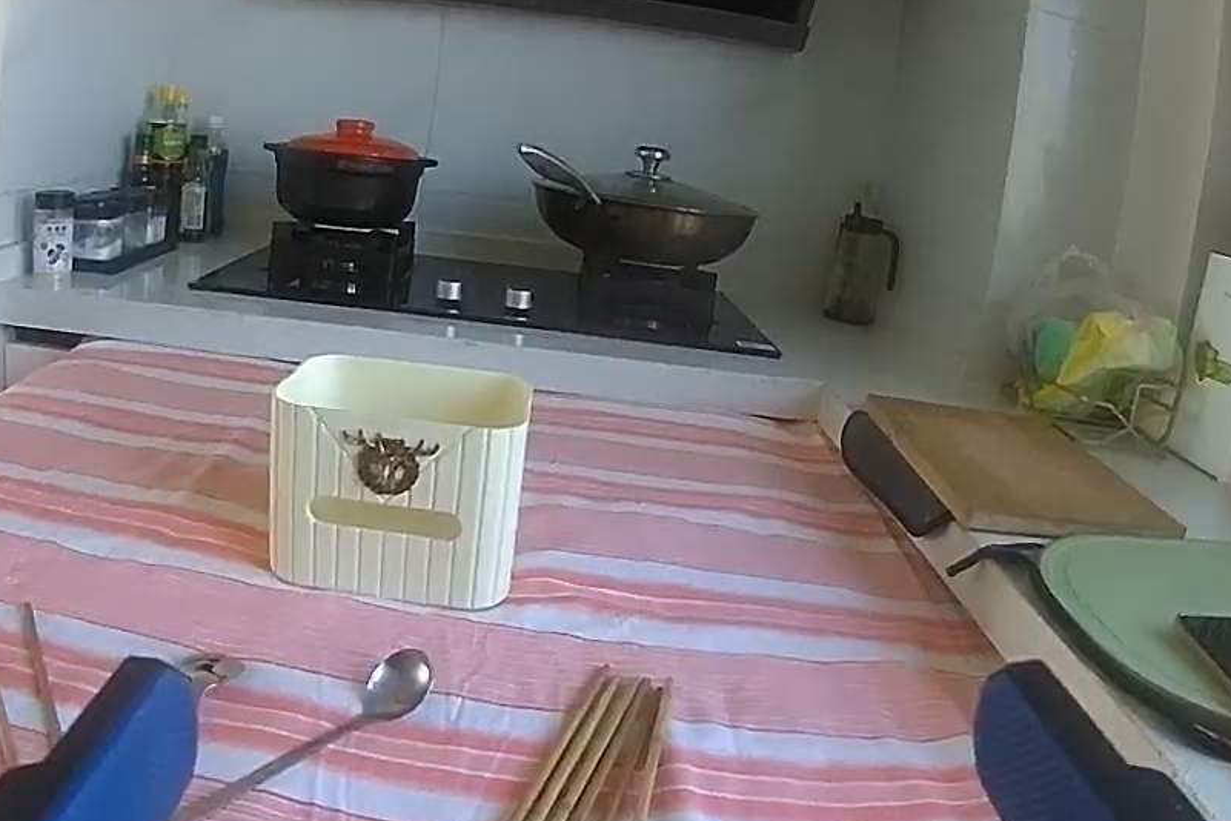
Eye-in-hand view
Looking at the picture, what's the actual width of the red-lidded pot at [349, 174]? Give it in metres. approx. 0.204 metres
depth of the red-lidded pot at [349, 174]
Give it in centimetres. approx. 123.3 centimetres
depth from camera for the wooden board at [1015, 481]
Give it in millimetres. approx. 743 millimetres
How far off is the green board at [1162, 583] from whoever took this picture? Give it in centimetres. approx. 56.6 centimetres
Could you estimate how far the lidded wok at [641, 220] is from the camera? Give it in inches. approx. 47.4 inches
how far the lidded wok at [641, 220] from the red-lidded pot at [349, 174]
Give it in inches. approx. 15.7 inches
